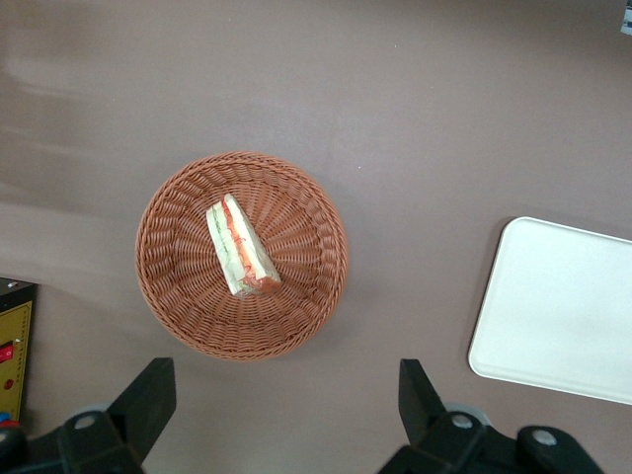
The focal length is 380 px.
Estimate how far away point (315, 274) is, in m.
0.574
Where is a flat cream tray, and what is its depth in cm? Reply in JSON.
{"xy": [558, 311], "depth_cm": 61.8}
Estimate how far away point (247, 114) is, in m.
0.558
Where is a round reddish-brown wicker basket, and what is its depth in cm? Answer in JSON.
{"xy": [179, 296], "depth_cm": 56.4}
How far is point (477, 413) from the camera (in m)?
0.631
